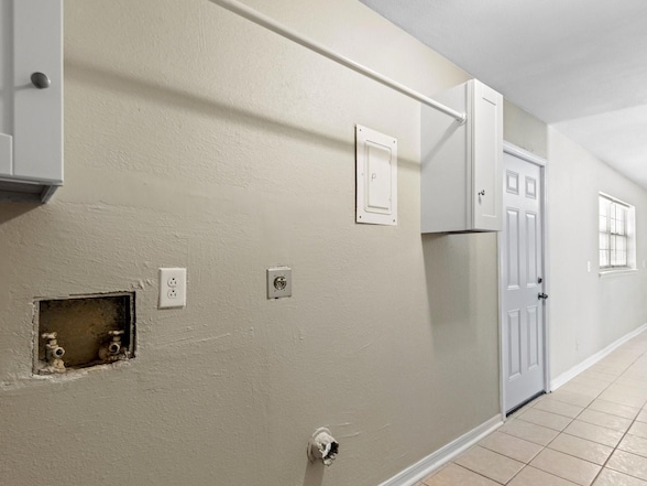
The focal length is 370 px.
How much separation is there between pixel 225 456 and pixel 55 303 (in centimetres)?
77

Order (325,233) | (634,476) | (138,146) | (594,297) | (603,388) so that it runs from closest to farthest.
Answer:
(138,146), (325,233), (634,476), (603,388), (594,297)

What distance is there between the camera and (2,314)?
38.0 inches

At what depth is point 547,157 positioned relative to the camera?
340 cm

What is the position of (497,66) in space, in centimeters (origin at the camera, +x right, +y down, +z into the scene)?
(114, -115, 241)

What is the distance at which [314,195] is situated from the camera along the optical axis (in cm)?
162

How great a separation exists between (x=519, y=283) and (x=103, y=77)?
3107 millimetres

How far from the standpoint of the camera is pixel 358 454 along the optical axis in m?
1.75

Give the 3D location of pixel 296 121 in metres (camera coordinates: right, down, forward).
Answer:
(-0.11, -0.51, 1.57)

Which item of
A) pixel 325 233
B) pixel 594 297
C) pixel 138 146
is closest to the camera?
pixel 138 146

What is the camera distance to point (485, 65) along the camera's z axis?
7.88 ft

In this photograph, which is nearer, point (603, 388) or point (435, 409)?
point (435, 409)

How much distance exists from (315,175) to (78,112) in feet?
2.85

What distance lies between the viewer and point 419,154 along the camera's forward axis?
2.11 m

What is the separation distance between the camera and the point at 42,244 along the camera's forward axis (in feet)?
3.34

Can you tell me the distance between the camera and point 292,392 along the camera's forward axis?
1.53 metres

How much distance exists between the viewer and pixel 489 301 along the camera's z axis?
2631mm

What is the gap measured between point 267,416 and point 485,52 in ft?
7.68

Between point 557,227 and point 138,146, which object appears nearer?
point 138,146

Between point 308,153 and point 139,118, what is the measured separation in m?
0.67

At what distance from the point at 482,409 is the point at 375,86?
224cm

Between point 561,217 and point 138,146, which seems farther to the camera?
point 561,217

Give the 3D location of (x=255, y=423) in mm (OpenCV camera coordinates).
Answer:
(-259, 695, 1419)
